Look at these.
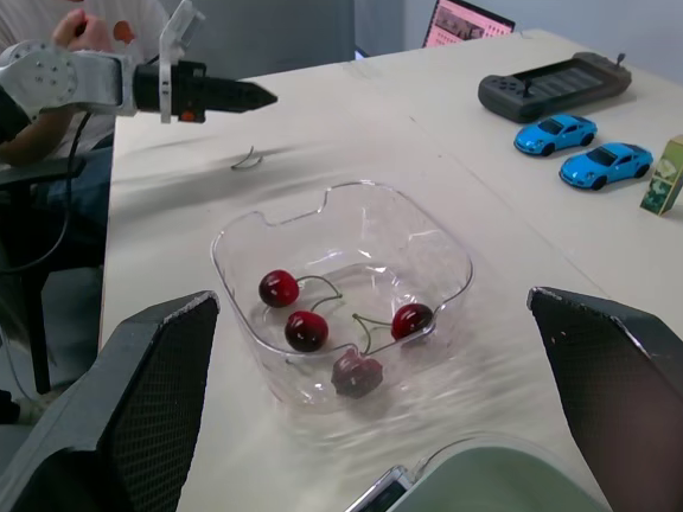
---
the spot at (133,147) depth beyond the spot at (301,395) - 30.5 centimetres
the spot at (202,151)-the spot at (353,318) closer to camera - the spot at (353,318)
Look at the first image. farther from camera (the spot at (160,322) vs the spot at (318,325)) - the spot at (318,325)
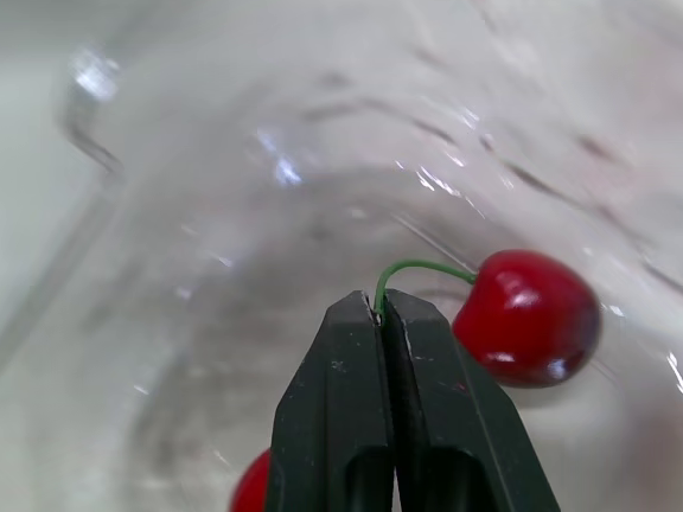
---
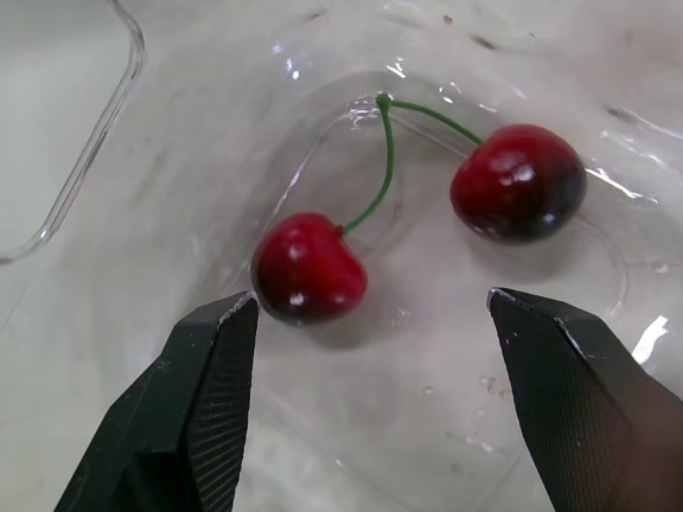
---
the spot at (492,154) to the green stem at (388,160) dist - 3.0 centimetres
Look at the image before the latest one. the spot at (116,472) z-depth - 13.5 centimetres
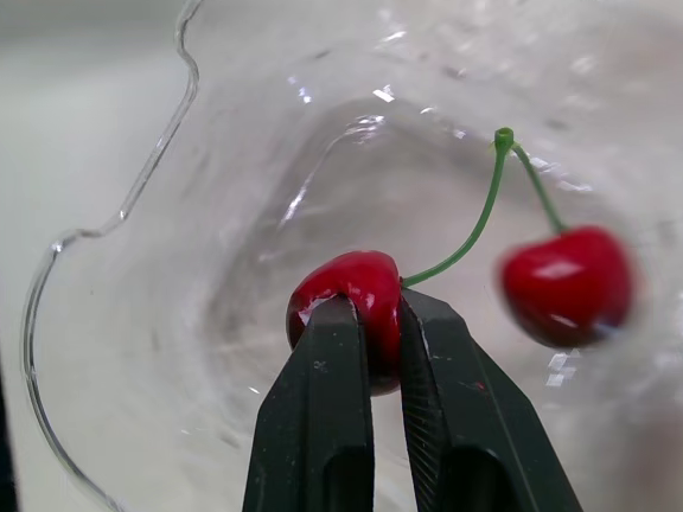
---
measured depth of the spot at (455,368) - 6.8 centimetres
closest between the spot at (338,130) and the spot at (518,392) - the spot at (518,392)
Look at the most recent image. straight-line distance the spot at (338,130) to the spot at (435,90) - 3.9 centimetres
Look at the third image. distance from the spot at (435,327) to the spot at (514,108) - 6.5 centimetres
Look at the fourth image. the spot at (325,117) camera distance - 18.3 centimetres
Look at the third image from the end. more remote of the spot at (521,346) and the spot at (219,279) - the spot at (219,279)
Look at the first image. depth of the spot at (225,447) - 28.9 centimetres
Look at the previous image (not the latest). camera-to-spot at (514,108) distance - 13.0 centimetres
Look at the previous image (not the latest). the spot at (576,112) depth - 12.6 centimetres
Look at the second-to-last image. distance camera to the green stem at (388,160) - 13.8 centimetres
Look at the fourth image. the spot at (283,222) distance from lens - 18.4 centimetres
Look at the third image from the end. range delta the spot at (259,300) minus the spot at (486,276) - 2.8 centimetres
